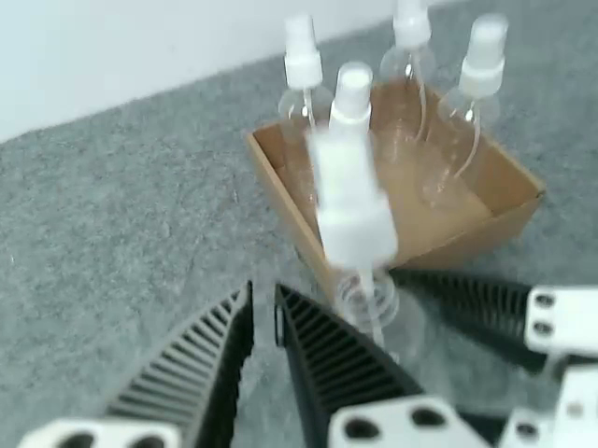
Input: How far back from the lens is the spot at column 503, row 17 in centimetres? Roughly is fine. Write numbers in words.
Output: Forty-three centimetres.
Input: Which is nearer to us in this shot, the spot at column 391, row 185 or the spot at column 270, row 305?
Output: The spot at column 270, row 305.
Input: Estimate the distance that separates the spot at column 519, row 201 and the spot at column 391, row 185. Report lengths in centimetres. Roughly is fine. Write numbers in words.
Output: Nine centimetres.
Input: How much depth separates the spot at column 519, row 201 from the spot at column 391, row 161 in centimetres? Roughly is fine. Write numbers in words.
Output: Seven centimetres.
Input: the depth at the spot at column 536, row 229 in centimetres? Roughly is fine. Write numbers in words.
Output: Twenty-nine centimetres.
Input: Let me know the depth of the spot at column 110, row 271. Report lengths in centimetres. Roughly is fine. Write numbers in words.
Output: Thirty-two centimetres.
